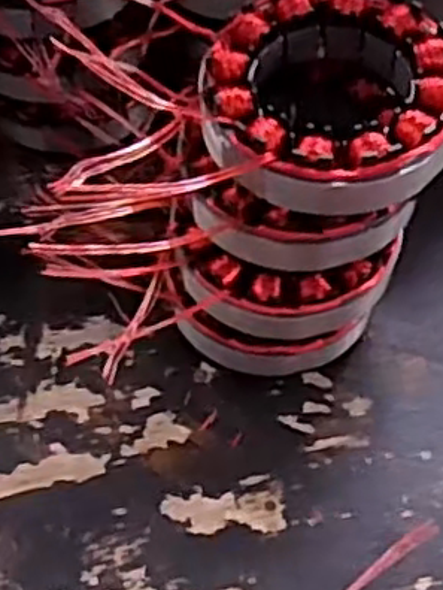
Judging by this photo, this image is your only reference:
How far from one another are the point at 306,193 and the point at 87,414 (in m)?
0.140

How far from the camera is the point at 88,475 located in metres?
0.356

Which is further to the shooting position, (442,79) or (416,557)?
(416,557)

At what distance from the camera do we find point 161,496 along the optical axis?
35.1cm

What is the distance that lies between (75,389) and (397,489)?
136mm

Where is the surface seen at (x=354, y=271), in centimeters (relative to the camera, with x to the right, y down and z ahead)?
(4.9, -0.9, 33.1)

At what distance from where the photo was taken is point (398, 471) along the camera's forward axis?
1.166 ft

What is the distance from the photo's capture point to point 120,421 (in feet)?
1.206

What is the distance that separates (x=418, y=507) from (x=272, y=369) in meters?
0.079

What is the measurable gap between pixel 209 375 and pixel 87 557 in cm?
8.7

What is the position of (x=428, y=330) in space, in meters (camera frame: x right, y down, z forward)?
(0.089, 0.015, 0.389)

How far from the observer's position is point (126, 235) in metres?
0.365

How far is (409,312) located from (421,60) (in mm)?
131

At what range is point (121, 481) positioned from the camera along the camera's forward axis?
35.5cm

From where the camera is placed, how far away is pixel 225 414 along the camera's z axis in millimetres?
369

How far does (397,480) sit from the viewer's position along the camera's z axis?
0.354 meters

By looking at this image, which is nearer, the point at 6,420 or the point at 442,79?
the point at 442,79

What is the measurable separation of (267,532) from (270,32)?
0.184 metres

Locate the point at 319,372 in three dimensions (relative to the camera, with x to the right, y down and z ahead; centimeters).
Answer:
(4.1, 3.2, 37.8)

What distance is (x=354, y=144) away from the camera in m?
0.281
